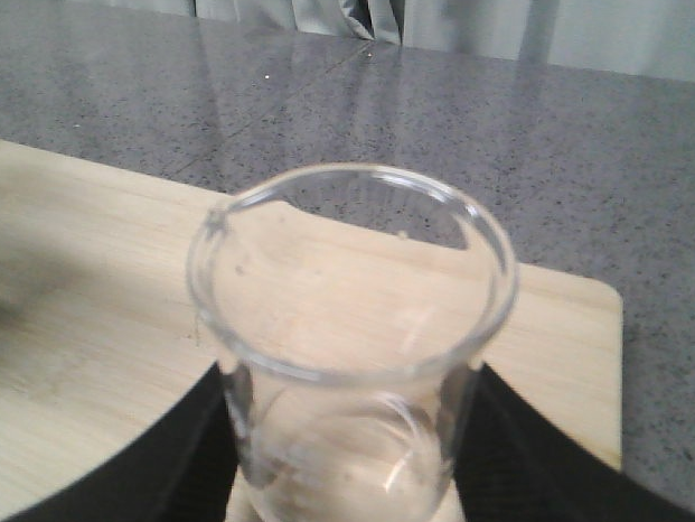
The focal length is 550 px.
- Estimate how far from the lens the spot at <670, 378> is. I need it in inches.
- roughly 7.1 inches
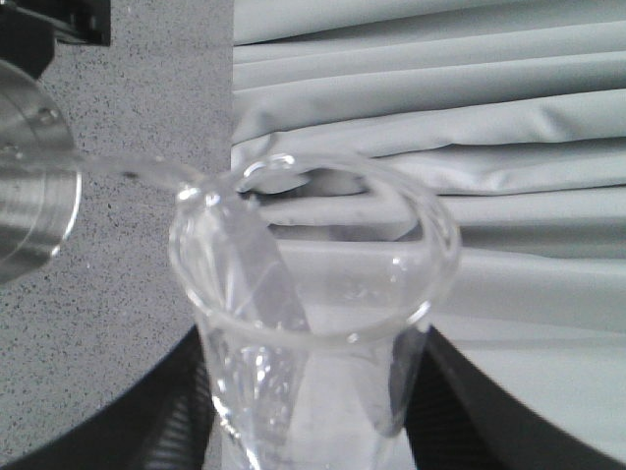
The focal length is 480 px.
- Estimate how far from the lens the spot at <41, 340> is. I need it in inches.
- roughly 12.3 inches
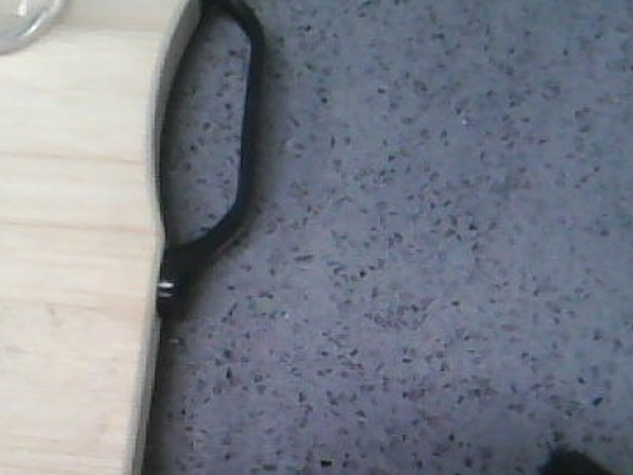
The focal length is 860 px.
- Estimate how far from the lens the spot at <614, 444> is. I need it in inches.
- roughly 8.4 inches
